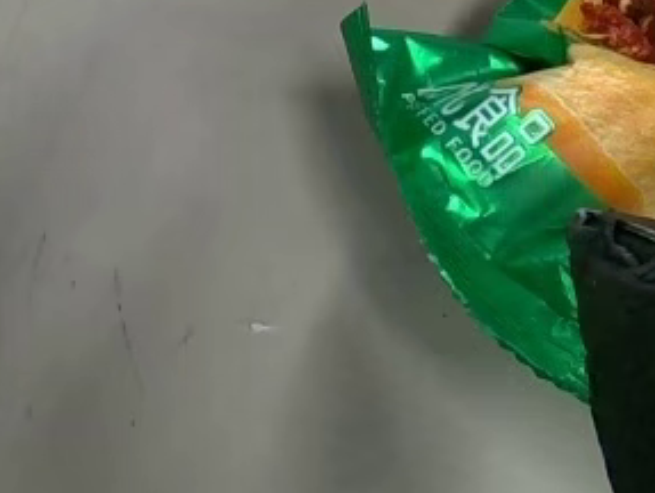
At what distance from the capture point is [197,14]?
0.579ft

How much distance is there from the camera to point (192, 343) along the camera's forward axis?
145 millimetres

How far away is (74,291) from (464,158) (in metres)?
0.069

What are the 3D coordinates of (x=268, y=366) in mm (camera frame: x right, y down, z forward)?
(-10, 19, 147)

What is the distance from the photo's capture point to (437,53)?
0.169m

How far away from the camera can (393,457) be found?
0.146 meters

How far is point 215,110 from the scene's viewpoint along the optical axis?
0.167m

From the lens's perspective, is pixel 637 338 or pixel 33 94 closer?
pixel 637 338

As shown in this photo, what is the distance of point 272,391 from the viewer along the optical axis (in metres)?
0.145

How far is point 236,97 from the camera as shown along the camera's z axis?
6.65 inches

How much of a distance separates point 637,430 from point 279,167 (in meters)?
0.086

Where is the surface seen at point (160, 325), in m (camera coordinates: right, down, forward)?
(-0.027, 0.013, 0.145)

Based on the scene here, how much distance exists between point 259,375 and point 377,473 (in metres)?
0.023

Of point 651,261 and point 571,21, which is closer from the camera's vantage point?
point 651,261

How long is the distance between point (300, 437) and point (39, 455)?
40mm

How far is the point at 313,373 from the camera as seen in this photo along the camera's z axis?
148 millimetres

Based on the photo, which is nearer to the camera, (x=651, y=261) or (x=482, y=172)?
(x=651, y=261)

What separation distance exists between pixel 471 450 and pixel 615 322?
0.059 meters

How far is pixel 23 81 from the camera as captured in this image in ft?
0.529

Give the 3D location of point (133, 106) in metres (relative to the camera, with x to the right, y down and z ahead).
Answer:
(-0.036, -0.026, 0.164)
